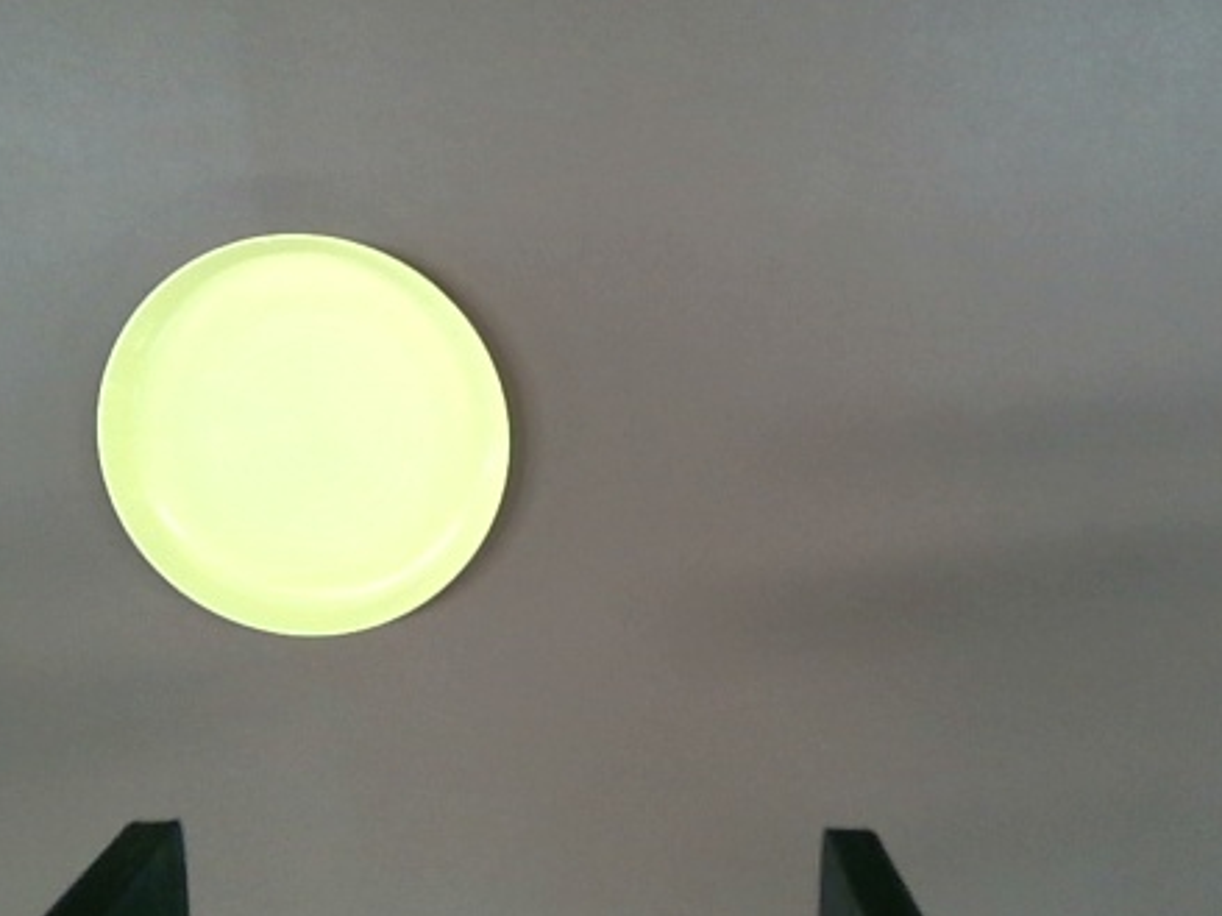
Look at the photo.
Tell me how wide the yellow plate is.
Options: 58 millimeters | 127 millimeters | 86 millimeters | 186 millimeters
186 millimeters
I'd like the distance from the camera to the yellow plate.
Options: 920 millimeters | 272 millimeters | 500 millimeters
500 millimeters
